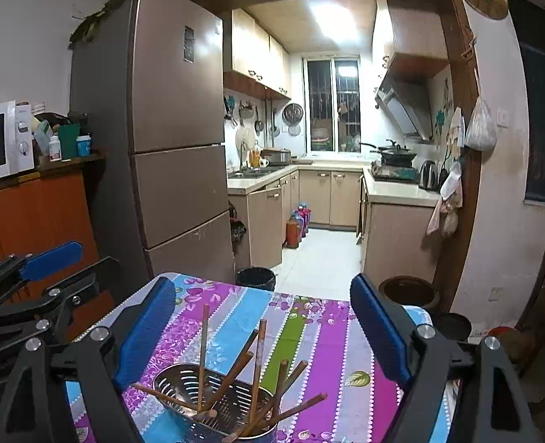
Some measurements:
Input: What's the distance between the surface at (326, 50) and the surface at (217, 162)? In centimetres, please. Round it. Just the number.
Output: 278
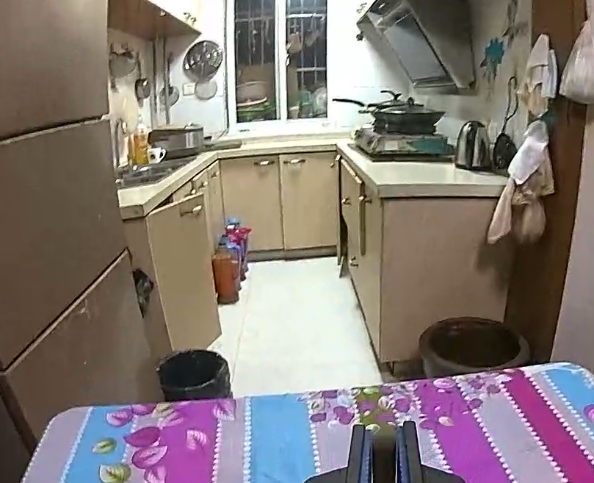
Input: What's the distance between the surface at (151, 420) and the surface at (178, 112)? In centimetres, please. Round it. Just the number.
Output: 302
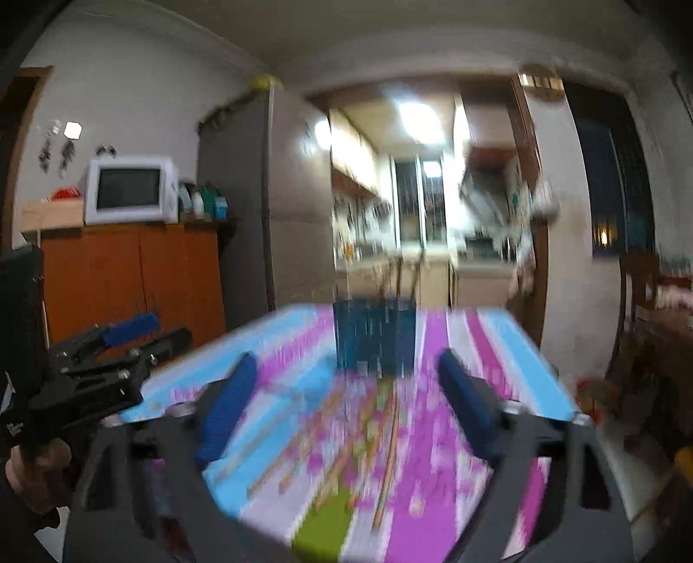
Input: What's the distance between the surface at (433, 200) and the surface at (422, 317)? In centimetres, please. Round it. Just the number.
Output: 327
